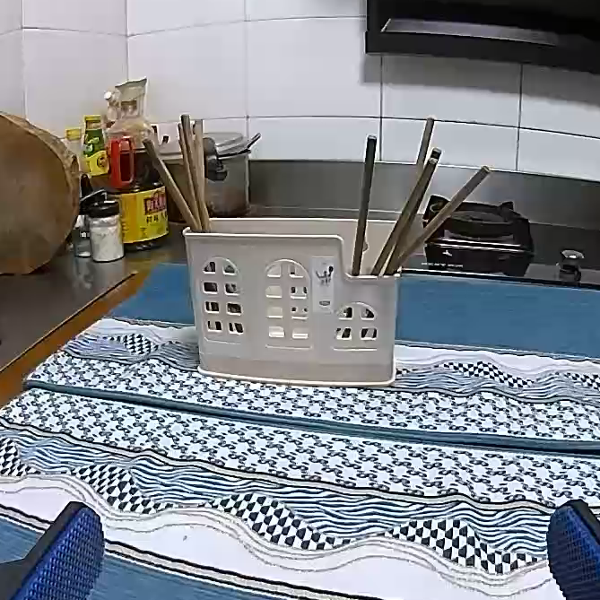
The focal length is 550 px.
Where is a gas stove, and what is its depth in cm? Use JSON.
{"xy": [484, 237], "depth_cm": 100.8}
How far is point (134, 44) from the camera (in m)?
1.221
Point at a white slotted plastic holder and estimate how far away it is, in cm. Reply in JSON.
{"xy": [280, 310], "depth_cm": 49.4}
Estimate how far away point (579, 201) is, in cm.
118.6
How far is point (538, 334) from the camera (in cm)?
60.1
